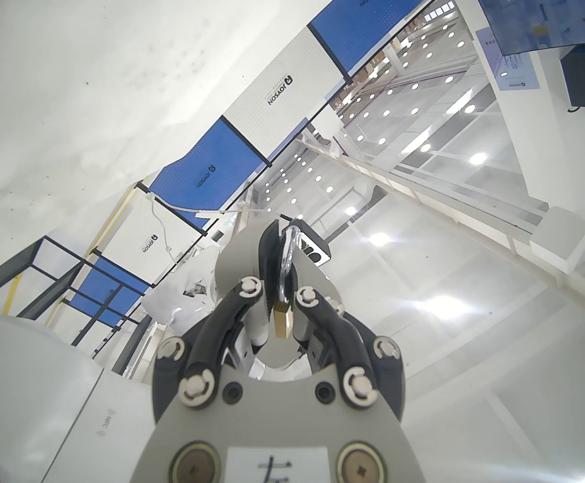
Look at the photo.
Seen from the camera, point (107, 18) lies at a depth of 0.098 meters.
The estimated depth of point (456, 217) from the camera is 5.430 meters.
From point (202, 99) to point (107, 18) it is 0.242 meters.
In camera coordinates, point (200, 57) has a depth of 0.203 meters.
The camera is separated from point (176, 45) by 0.154 meters.
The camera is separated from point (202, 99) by 0.317 meters.
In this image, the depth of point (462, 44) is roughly 9.088 meters.
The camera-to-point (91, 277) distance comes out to 3.903 meters.
